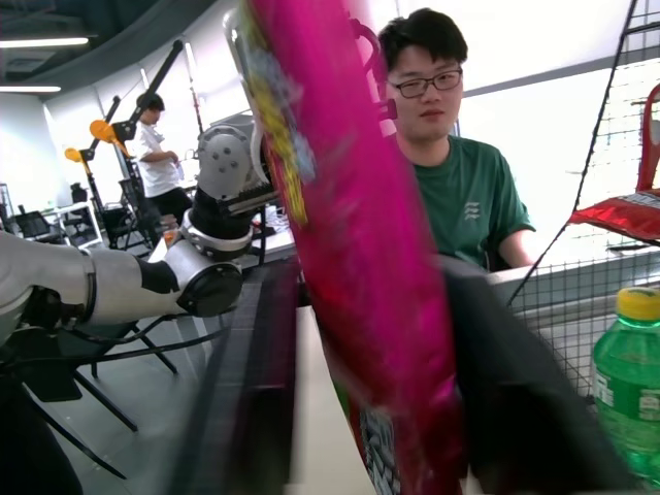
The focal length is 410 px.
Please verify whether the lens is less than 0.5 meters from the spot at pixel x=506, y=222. No.
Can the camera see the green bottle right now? Yes.
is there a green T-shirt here Yes.
